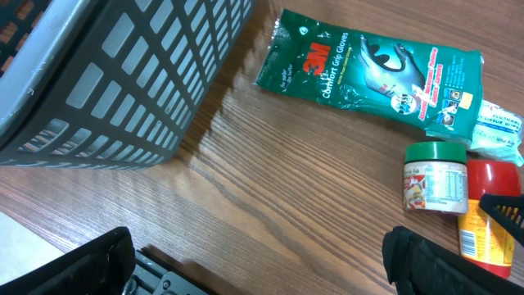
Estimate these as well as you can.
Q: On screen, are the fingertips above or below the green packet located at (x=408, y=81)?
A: below
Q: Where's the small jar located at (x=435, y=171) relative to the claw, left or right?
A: right
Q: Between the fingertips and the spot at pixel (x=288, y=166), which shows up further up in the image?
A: the spot at pixel (x=288, y=166)
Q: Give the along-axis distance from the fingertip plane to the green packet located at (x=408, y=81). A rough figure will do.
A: roughly 299 mm
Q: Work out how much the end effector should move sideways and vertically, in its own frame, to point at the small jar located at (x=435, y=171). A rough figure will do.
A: right 205 mm, down 89 mm
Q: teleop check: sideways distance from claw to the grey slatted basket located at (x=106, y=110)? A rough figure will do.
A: left 107 mm
